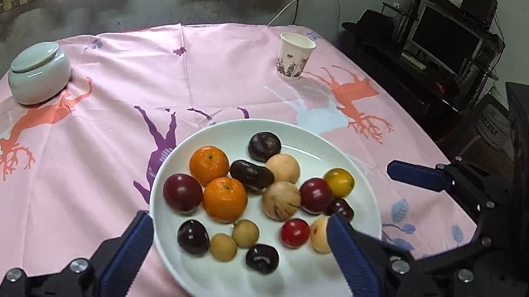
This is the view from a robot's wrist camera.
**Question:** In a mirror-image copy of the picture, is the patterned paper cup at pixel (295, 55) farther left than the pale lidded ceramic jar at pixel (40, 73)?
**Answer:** yes

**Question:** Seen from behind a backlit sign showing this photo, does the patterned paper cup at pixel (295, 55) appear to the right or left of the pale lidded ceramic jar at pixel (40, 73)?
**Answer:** left

